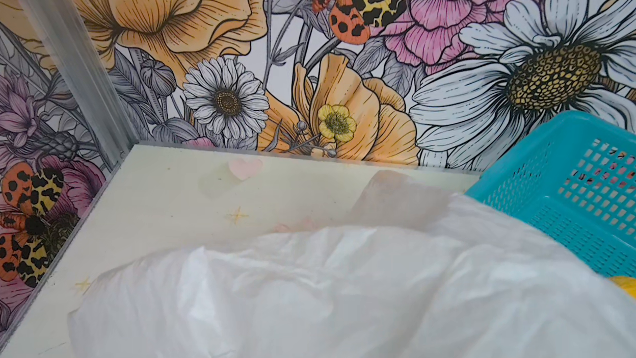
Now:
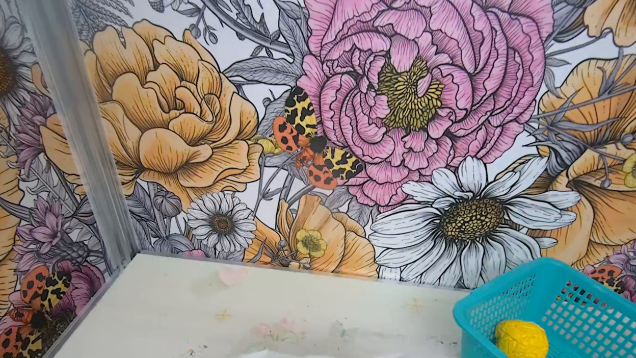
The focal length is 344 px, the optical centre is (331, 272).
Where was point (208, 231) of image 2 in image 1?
[212, 112]
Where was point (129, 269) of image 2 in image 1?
[127, 163]
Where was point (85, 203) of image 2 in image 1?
[58, 81]
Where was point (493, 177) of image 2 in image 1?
[596, 8]
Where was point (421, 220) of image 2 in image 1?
[482, 83]
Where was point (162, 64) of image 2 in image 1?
out of view
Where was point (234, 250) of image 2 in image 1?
[245, 136]
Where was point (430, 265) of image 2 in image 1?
[486, 146]
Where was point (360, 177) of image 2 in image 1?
[402, 21]
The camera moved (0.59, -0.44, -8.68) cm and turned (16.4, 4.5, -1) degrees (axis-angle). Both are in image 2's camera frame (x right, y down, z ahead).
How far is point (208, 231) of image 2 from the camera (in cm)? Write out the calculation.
In image 1: (212, 112)
Lens distortion: small, but non-square pixels can throw off triangulation
Depth by eye ≈ 65.2 cm
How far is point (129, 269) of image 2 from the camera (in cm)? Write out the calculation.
In image 1: (127, 163)
Lens distortion: small, but non-square pixels can throw off triangulation
Depth by eye ≈ 61.4 cm
